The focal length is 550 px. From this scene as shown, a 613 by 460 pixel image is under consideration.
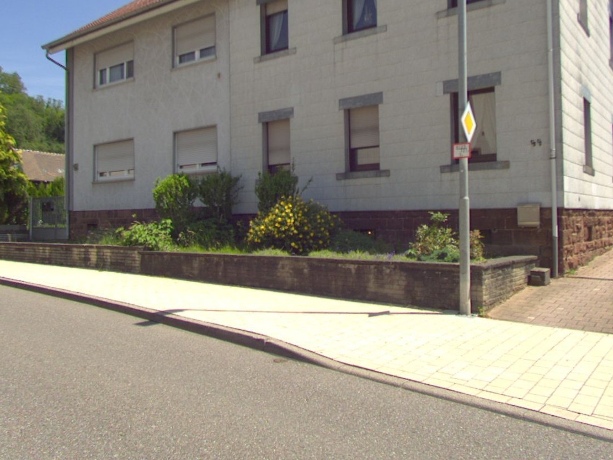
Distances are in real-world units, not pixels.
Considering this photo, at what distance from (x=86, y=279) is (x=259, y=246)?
3.57 meters

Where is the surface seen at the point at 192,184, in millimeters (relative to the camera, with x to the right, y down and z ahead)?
(-2700, -1042, 12899)

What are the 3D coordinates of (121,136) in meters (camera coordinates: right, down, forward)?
(-5.92, -2.89, 17.32)

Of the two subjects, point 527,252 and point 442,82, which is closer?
point 527,252

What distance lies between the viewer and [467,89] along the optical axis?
35.6 ft

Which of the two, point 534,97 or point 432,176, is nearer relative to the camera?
point 534,97

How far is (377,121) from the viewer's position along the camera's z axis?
12216mm

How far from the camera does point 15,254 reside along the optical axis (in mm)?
14830

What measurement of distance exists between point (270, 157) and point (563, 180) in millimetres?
6954

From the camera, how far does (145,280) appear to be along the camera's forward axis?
35.8 ft

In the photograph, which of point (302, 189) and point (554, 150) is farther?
point (302, 189)

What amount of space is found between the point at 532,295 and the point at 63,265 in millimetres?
10655

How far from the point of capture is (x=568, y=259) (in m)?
9.90

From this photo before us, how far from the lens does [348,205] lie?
12.4 m

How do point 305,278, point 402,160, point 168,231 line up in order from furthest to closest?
point 168,231, point 402,160, point 305,278

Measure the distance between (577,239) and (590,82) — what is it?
3.98 m

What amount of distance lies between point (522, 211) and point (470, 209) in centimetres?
100

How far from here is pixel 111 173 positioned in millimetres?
18113

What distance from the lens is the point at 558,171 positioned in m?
9.84

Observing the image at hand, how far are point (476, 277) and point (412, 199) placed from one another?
418cm

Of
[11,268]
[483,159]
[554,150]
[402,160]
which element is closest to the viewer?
[554,150]

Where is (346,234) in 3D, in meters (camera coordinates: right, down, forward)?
(0.78, 0.08, 10.85)

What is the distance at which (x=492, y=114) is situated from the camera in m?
11.1
